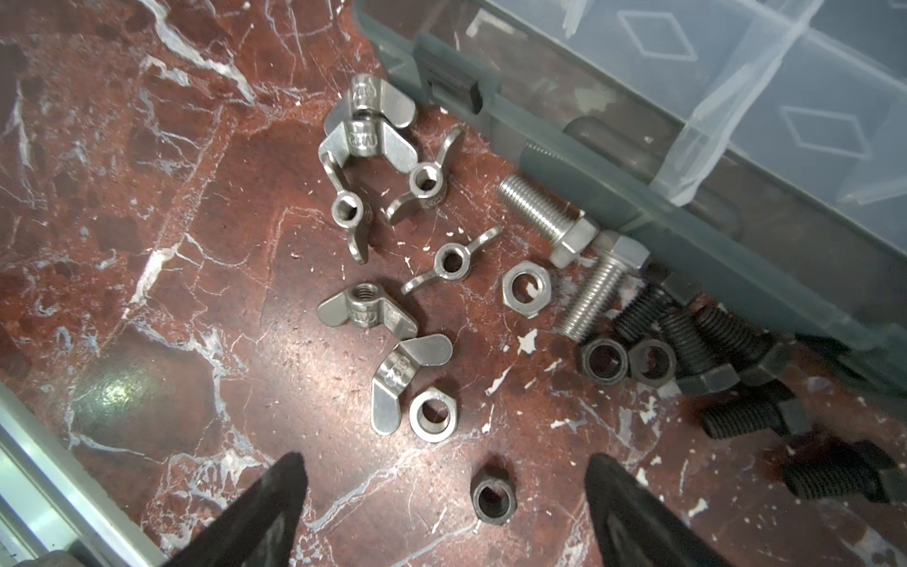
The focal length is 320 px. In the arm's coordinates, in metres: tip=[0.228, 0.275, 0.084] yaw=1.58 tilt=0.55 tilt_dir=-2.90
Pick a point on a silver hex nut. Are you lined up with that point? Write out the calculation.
Silver hex nut: at (433, 415)
Spot straight below the gripper: (456, 404)
Offset right in the image ~ -0.013 m
Offset up in the image ~ -0.009 m
Image right, in the arm's axes = (cos(yaw), sin(yaw)) = (cos(1.58), sin(1.58)) = (-0.009, 1.000)
Image up, in the arm's axes = (-sin(yaw), cos(yaw)) = (-1.000, -0.009)
Move = offset right * image right + offset up * image up = -0.013 * (-0.009, 1.000) + (-0.009) * (-1.000, -0.009) = (0.009, -0.013) m
Target = tip + move = (0.228, 0.275) + (0.009, -0.013) = (0.237, 0.262) m
Length of the move = sqrt(0.009**2 + (-0.013)**2) = 0.016 m
Lined up (within 0.02 m)? 0.016 < 0.02, so yes
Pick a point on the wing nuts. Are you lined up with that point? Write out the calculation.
Wing nuts: at (368, 309)
Spot straight below the gripper: (456, 404)
Offset right in the image ~ -0.043 m
Offset up in the image ~ 0.043 m
Image right, in the arm's axes = (cos(yaw), sin(yaw)) = (cos(1.58), sin(1.58)) = (-0.009, 1.000)
Image up, in the arm's axes = (-sin(yaw), cos(yaw)) = (-1.000, -0.009)
Move = offset right * image right + offset up * image up = -0.043 * (-0.009, 1.000) + 0.043 * (-1.000, -0.009) = (-0.043, -0.043) m
Target = tip + move = (0.228, 0.275) + (-0.043, -0.043) = (0.185, 0.232) m
Length of the move = sqrt((-0.043)**2 + (-0.043)**2) = 0.061 m
Lined up (within 0.02 m)? 0.061 >= 0.02, so no
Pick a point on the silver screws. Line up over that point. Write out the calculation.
Silver screws: at (544, 216)
Spot straight below the gripper: (456, 404)
Offset right in the image ~ 0.044 m
Offset up in the image ~ 0.086 m
Image right, in the arm's axes = (cos(yaw), sin(yaw)) = (cos(1.58), sin(1.58)) = (-0.009, 1.000)
Image up, in the arm's axes = (-sin(yaw), cos(yaw)) = (-1.000, -0.009)
Move = offset right * image right + offset up * image up = 0.044 * (-0.009, 1.000) + 0.086 * (-1.000, -0.009) = (-0.086, 0.043) m
Target = tip + move = (0.228, 0.275) + (-0.086, 0.043) = (0.142, 0.318) m
Length of the move = sqrt((-0.086)**2 + 0.043**2) = 0.096 m
Lined up before the move (within 0.02 m)? 0.096 >= 0.02, so no
